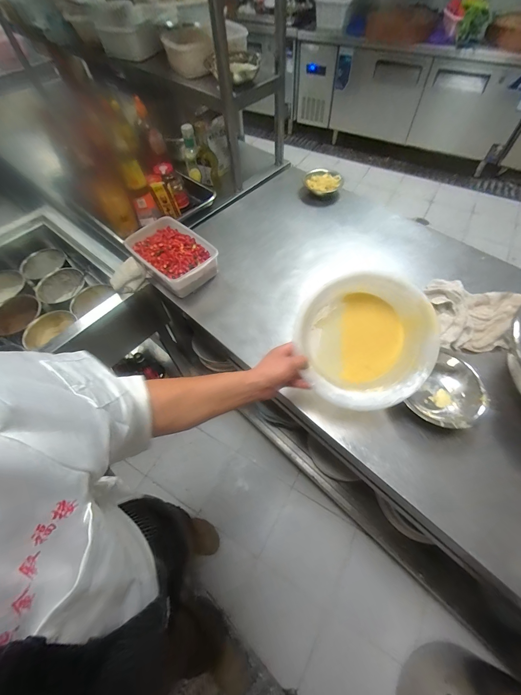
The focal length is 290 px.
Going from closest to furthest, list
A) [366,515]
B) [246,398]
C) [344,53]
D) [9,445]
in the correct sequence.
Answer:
[9,445] < [246,398] < [366,515] < [344,53]

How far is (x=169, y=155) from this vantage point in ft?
3.209

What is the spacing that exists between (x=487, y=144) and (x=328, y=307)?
2001mm

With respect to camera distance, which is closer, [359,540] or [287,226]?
[287,226]

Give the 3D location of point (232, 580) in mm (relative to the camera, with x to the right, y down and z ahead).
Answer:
(-108, 894, 1120)

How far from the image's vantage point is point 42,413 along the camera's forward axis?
206 millimetres

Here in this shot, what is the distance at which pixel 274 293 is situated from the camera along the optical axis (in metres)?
0.847

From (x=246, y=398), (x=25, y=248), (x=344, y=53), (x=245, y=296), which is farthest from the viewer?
(x=344, y=53)

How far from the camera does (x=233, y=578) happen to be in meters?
1.126

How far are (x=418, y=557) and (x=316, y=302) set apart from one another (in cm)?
99.7

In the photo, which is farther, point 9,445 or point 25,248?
point 25,248

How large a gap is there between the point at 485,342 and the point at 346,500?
0.756 m

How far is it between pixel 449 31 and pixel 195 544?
255.3cm

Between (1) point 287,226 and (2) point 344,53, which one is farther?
(2) point 344,53

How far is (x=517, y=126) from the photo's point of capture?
5.238 feet

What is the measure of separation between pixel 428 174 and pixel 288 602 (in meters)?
2.611

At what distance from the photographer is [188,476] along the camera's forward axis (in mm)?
1294

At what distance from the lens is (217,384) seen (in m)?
0.486

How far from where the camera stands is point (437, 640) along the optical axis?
3.126 ft

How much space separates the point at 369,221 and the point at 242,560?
1339 mm

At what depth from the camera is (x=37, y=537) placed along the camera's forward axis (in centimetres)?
19.6

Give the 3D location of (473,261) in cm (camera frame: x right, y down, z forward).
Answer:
(61.6, -24.8, 84.6)

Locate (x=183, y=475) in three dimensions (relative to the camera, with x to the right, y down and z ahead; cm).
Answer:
(-34.0, 56.7, 129.2)
